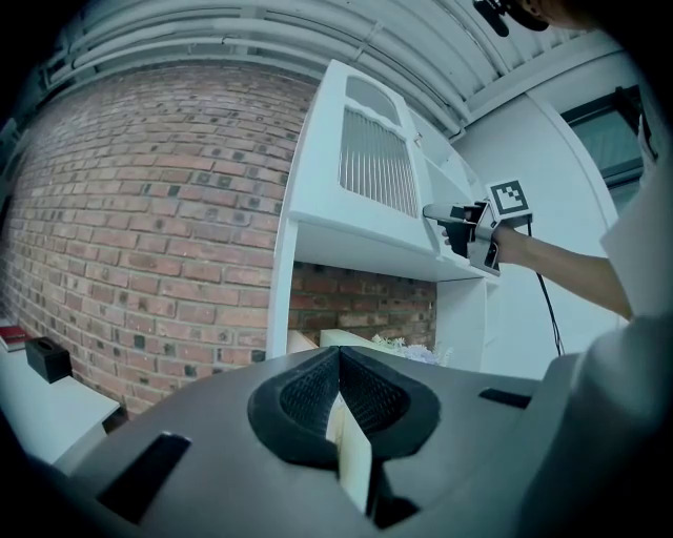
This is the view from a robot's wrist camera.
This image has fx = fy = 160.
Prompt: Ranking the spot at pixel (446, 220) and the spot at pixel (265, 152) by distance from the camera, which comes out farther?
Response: The spot at pixel (265, 152).

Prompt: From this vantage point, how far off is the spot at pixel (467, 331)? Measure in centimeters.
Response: 50.9 cm.

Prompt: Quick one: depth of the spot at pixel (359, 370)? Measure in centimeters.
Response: 8.3 cm.

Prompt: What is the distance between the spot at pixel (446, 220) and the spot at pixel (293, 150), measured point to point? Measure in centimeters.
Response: 60.3 cm.

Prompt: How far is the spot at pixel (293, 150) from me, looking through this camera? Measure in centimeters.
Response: 53.7 cm.

